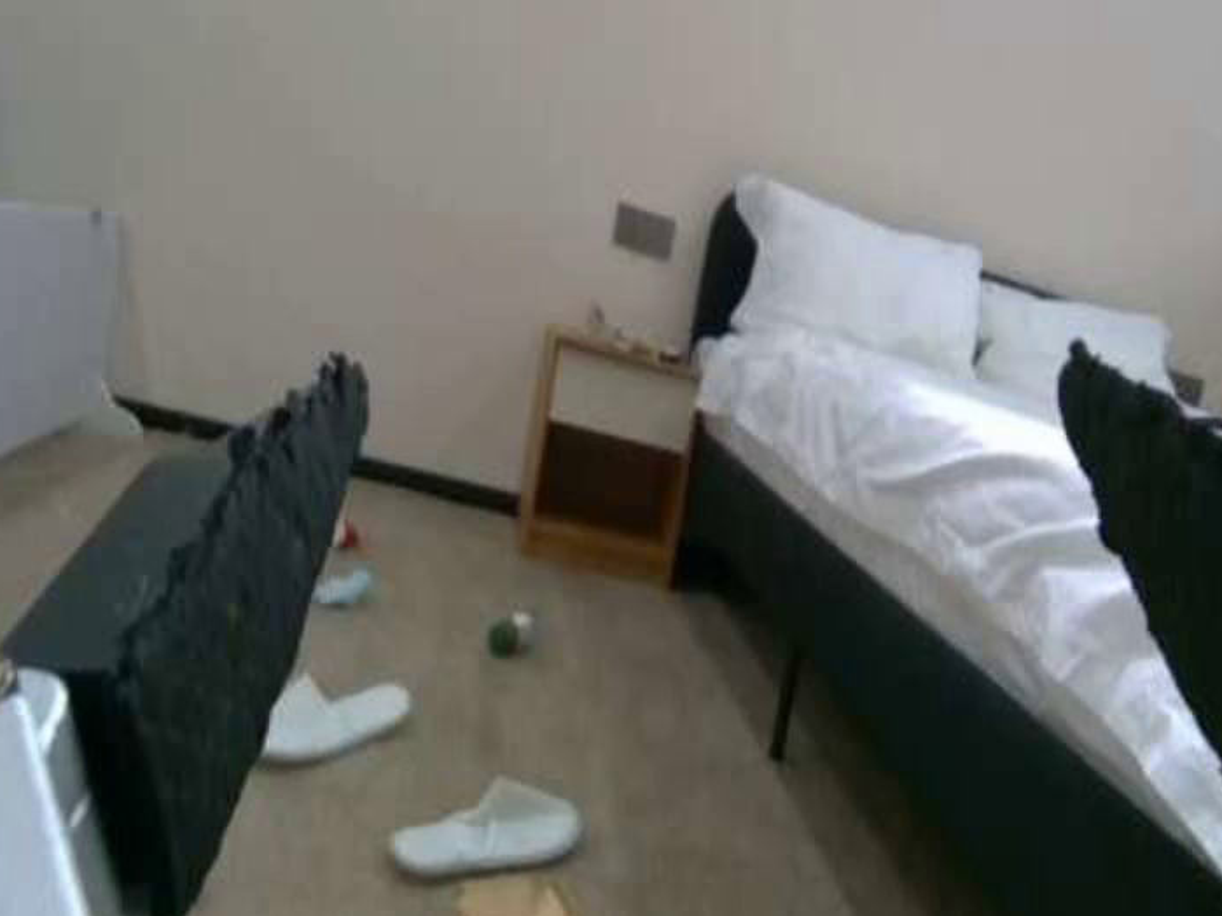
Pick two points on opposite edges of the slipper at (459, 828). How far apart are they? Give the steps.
True size ≈ 24.8 cm
Opposite edges: (392, 837), (578, 813)
Size in pixels = √((578 - 392)² + (837 - 813)²) = 188 px
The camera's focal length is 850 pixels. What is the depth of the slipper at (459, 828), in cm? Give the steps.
Distance = focal length × true size / size in pixels = 850 × 24.8 / 188 = 112.1 cm
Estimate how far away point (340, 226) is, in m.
2.327
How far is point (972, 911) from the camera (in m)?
1.274
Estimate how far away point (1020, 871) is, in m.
0.963
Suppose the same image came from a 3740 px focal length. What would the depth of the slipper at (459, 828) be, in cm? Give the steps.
Distance = focal length × true size / size in pixels = 3740 × 24.8 / 188 = 493.4 cm
